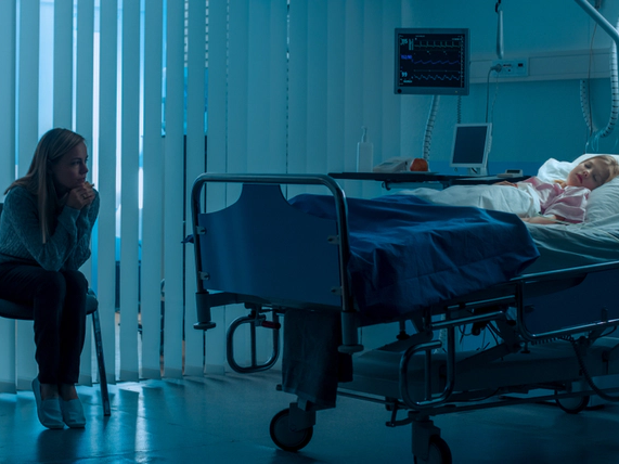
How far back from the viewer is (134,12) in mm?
3573

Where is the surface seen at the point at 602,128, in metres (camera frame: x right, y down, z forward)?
(1.19, -0.42, 3.71)

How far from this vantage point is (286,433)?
2.70 m

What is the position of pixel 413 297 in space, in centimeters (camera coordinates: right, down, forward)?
(24, 15, 207)

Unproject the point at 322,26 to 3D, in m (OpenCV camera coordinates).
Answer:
(0.06, -0.92, 4.07)

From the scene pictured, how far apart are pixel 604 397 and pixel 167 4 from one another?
226 centimetres

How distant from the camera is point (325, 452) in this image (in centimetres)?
272

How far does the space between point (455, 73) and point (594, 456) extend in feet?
5.58

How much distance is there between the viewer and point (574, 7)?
3.78m

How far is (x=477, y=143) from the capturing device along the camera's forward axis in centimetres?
366

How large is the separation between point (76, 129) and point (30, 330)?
779mm

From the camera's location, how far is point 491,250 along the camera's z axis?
224 centimetres

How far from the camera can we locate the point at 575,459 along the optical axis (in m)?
2.68

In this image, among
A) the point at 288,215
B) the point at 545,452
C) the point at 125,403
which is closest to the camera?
the point at 288,215

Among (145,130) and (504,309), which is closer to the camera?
(504,309)

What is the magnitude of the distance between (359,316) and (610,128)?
6.33 feet

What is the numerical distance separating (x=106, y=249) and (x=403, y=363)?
1733 mm

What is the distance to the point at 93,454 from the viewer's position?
8.63 feet

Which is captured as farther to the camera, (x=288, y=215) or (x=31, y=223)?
(x=31, y=223)

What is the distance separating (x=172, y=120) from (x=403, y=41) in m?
1.00

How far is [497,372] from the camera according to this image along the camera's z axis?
2.53m

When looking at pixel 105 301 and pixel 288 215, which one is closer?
pixel 288 215

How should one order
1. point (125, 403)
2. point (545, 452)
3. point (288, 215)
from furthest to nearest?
1. point (125, 403)
2. point (545, 452)
3. point (288, 215)
